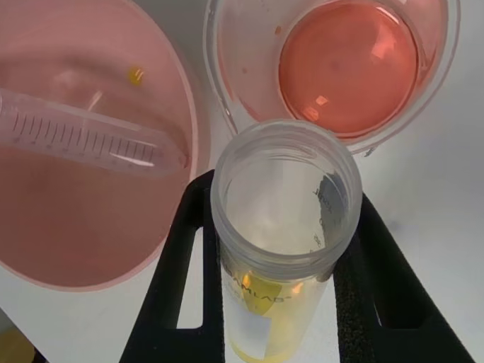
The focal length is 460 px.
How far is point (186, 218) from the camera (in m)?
0.110
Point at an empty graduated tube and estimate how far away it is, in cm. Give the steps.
Position in the image: (72, 134)
Edge pixels: (68, 160), (79, 109)
Size in pixels = sqrt((79 - 68)^2 + (160 - 109)^2) = 52 px
Physical size ≈ 2.9 cm
Distance = focal length * physical size / size in pixels = 460 * 2.9 / 52 = 25.7 cm
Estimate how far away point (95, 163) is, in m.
0.255
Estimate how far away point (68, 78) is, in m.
0.269
